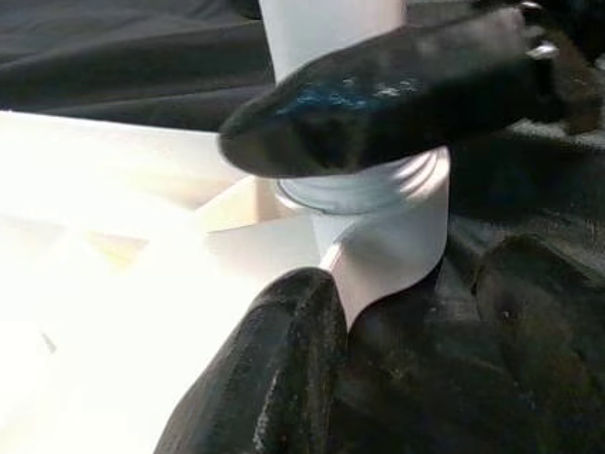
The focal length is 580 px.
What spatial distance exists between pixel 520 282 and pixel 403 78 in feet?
0.142

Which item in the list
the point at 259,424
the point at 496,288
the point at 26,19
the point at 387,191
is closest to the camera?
the point at 259,424

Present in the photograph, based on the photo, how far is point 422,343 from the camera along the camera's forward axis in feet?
0.509

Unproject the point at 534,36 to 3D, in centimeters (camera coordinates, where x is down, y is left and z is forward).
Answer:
(-3.7, -4.5, 10.7)

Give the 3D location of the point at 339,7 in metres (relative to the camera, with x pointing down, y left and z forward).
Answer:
(-0.046, -0.008, 0.121)

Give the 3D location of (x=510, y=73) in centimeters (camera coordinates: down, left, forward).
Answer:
(-2.9, -3.9, 10.4)

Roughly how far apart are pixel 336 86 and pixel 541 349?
0.057 meters

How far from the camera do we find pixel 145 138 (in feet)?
0.688

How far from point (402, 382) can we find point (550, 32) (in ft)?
0.296

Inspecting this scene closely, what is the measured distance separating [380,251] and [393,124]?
0.179ft

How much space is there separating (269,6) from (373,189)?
0.050 m

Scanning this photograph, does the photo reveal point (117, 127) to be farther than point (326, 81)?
Yes

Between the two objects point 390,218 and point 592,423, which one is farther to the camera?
point 390,218

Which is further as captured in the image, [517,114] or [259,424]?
[517,114]

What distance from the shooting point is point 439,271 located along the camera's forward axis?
0.553 ft

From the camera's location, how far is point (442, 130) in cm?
10.7

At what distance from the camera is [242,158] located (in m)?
0.120

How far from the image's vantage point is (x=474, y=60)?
0.343 feet

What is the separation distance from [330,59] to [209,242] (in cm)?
7.5

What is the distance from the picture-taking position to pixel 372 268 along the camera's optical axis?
15.6 cm

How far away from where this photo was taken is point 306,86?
10.6 centimetres

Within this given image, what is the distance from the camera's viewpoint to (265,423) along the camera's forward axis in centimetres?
6.3

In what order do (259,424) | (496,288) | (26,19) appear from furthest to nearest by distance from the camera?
1. (26,19)
2. (496,288)
3. (259,424)
